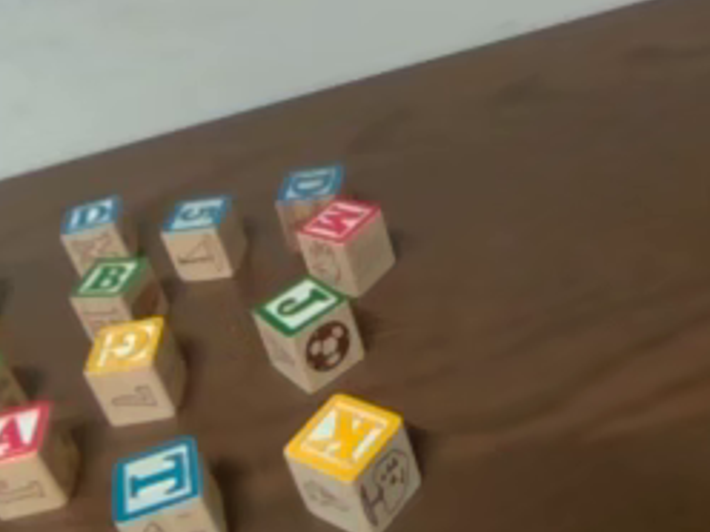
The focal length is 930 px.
the spot at (505, 421) distance from lens: 33.6 cm
the spot at (264, 333) distance from lens: 37.7 cm
the spot at (293, 164) distance from lens: 53.9 cm
the spot at (201, 207) distance from lens: 45.7 cm
the spot at (614, 450) distance from lens: 31.4 cm
the spot at (708, 55) distance from lens: 52.1 cm
the spot at (307, 344) distance from lens: 36.4 cm
line length the spot at (307, 344) to the spot at (614, 450): 11.9 cm
